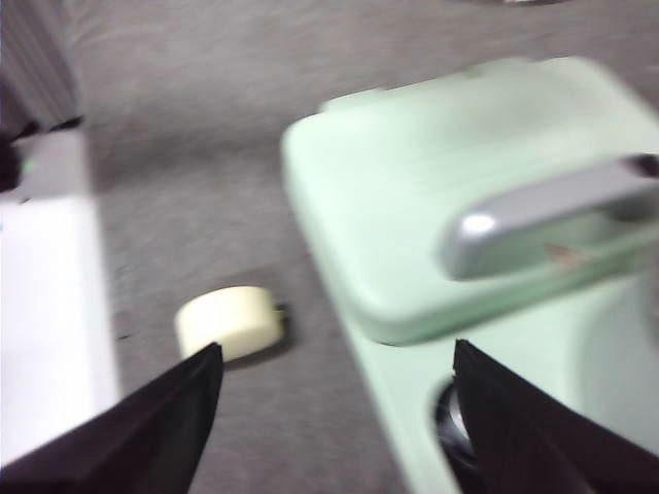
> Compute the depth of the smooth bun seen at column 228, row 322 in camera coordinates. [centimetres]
roughly 28.6 cm
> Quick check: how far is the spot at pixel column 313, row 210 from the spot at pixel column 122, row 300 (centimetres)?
roughly 16.3 cm
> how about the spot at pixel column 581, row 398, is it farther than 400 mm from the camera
no
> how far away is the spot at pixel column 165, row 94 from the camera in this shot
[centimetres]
roughly 46.2 cm
